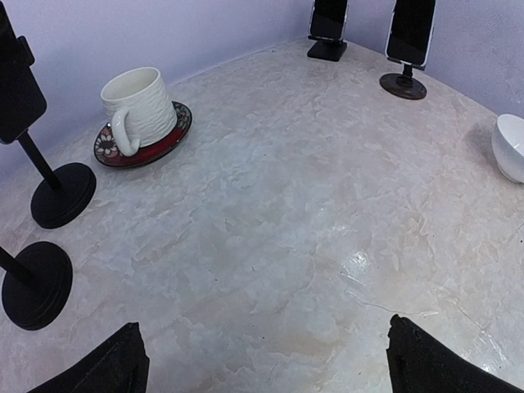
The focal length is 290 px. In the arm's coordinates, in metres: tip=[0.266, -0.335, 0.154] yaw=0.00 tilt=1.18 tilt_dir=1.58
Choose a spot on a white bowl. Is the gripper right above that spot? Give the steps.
White bowl: pixel (506, 149)
Going straight down, the gripper lands at: (271, 378)
Gap right in the picture ≈ 0.323 m
Gap up in the picture ≈ 0.209 m
Picture right, in the arm's axes = (cos(yaw), sin(yaw)) = (cos(0.00), sin(0.00)) = (1.000, 0.000)
Picture up, in the arm's axes = (-sin(yaw), cos(yaw)) = (0.000, 1.000)
Move = gap right · picture right + gap up · picture up = 0.323 · (1.000, 0.000) + 0.209 · (0.000, 1.000) = (0.323, 0.209) m
Goal = tip + move = (0.266, -0.335) + (0.323, 0.209) = (0.589, -0.126) m
Length of the move = √(0.323² + 0.209²) = 0.385 m
Lined up (within 0.02 m)? 0.385 ≥ 0.02, so no
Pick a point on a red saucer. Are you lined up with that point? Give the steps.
Red saucer: pixel (108, 155)
Going straight down, the gripper lands at: (271, 378)
Gap right in the picture ≈ -0.230 m
Gap up in the picture ≈ 0.276 m
Picture right, in the arm's axes = (cos(yaw), sin(yaw)) = (cos(0.00), sin(0.00)) = (1.000, 0.000)
Picture up, in the arm's axes = (-sin(yaw), cos(yaw)) = (0.000, 1.000)
Move = gap right · picture right + gap up · picture up = -0.230 · (1.000, 0.000) + 0.276 · (0.000, 1.000) = (-0.230, 0.276) m
Goal = tip + move = (0.266, -0.335) + (-0.230, 0.276) = (0.036, -0.059) m
Length of the move = √((-0.230)² + 0.276²) = 0.359 m
Lined up (within 0.02 m)? 0.359 ≥ 0.02, so no
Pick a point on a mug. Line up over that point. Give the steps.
Mug: pixel (141, 110)
Going straight down, the gripper lands at: (271, 378)
Gap right in the picture ≈ -0.160 m
Gap up in the picture ≈ 0.290 m
Picture right, in the arm's axes = (cos(yaw), sin(yaw)) = (cos(0.00), sin(0.00)) = (1.000, 0.000)
Picture up, in the arm's axes = (-sin(yaw), cos(yaw)) = (0.000, 1.000)
Move = gap right · picture right + gap up · picture up = -0.160 · (1.000, 0.000) + 0.290 · (0.000, 1.000) = (-0.160, 0.290) m
Goal = tip + move = (0.266, -0.335) + (-0.160, 0.290) = (0.106, -0.045) m
Length of the move = √((-0.160)² + 0.290²) = 0.331 m
Lined up already (within 0.02 m)? 0.331 ≥ 0.02, so no
